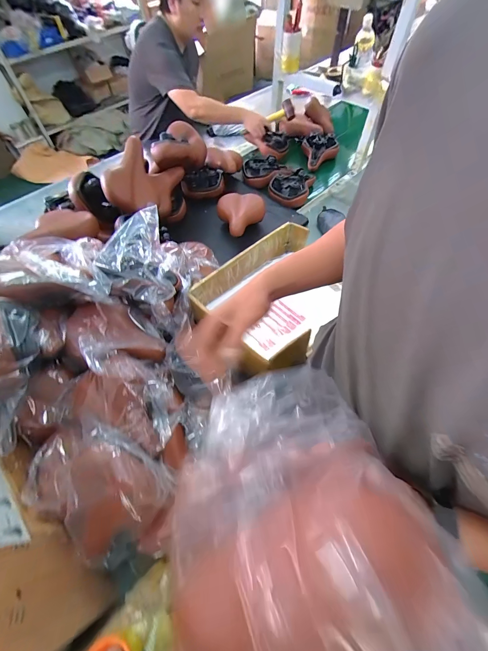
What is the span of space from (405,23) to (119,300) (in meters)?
1.321

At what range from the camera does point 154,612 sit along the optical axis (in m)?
0.492

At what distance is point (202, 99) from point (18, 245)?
112.2 cm

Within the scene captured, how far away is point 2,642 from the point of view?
338mm

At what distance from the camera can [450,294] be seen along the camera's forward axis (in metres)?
0.190

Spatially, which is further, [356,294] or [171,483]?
[171,483]

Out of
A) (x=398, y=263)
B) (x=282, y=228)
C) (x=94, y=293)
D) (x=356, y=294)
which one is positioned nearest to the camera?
(x=398, y=263)

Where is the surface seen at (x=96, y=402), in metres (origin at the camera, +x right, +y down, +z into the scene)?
(-0.328, 0.172, 0.607)

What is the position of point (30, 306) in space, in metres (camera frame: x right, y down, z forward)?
(-0.519, -0.046, 0.662)

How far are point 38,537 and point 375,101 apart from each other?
5.494 ft

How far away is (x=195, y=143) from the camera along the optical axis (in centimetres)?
108.5

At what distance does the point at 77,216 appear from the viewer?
872 millimetres

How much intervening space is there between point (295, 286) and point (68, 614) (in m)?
0.641

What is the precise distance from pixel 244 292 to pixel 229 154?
114.1cm

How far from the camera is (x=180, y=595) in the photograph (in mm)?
194

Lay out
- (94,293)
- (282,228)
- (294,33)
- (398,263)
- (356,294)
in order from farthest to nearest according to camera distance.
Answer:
(294,33)
(282,228)
(94,293)
(356,294)
(398,263)

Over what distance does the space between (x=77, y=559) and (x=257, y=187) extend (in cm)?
138.8

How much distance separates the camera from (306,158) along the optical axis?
4.581ft

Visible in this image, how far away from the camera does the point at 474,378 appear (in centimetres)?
18.3

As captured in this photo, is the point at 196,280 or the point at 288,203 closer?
the point at 196,280

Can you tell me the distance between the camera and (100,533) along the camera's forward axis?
0.508 m

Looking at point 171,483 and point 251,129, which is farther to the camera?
point 251,129

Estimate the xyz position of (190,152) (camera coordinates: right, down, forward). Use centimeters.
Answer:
(-21.6, -69.8, 109.5)
